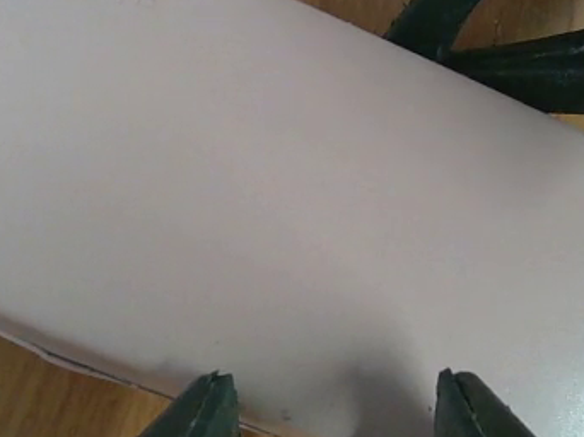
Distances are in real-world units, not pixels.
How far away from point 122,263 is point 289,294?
24mm

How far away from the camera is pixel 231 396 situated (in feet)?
0.307

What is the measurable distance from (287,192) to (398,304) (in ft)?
0.080

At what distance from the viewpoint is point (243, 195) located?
0.103m

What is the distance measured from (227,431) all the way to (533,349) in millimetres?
50

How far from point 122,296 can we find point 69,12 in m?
0.046

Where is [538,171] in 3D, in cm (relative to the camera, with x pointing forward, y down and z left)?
(11.5, -0.8, -4.3)

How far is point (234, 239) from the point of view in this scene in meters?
0.101

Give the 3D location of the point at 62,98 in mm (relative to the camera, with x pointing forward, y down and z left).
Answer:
(102, -18, 35)

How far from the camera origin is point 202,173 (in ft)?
0.337

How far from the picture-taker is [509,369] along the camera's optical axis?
105mm

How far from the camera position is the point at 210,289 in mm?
98

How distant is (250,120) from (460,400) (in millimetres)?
52

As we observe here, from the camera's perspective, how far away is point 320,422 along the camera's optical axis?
0.320ft

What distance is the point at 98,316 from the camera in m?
0.095

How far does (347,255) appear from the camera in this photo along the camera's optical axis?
104 millimetres

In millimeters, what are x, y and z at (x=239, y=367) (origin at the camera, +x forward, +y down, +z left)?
(97, 21, 7)

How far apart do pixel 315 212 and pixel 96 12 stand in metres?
0.047
